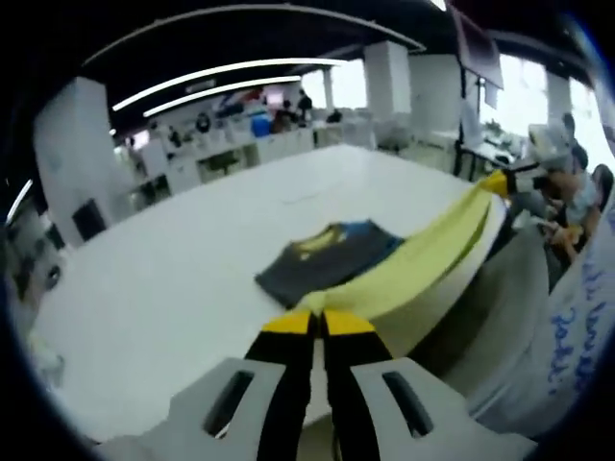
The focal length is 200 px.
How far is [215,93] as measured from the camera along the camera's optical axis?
4.369 m

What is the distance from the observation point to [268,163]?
118.3 cm

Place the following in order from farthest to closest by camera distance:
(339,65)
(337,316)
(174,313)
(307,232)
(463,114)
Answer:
1. (339,65)
2. (463,114)
3. (307,232)
4. (174,313)
5. (337,316)

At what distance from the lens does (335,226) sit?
1.735 feet

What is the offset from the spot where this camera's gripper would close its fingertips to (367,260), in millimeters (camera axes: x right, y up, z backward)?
(113, -25, -292)

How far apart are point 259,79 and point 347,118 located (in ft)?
11.897

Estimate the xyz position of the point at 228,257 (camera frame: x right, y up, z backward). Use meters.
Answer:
(-0.224, -0.085, -0.491)

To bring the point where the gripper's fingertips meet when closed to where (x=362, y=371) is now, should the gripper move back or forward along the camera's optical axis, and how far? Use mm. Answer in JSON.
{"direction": "back", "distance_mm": 66}

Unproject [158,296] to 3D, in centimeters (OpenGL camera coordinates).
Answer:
(-39.3, -17.9, -37.6)

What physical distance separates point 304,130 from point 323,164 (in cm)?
174.0

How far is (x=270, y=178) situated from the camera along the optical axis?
957mm

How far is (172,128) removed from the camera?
4261 mm

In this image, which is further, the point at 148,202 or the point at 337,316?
the point at 148,202

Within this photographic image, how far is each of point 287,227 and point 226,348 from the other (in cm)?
37.4

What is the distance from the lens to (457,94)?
2883 millimetres

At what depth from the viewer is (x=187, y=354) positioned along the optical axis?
262 mm

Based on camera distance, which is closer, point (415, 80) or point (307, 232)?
point (307, 232)

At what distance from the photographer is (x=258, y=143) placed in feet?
7.532

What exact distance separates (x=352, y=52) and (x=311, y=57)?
3.574 feet

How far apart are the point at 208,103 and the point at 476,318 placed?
642.6 cm

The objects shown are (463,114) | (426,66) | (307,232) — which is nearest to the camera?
(307,232)

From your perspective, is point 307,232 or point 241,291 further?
point 307,232

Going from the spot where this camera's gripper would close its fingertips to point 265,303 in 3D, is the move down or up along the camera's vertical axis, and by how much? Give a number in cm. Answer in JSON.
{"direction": "down", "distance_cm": 10.1}

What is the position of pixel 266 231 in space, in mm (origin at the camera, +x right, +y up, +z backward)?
(-138, -20, -573)

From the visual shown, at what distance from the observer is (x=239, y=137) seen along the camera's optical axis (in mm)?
2285

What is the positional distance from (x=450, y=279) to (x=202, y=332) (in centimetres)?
50.9

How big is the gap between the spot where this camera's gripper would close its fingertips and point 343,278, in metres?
0.272
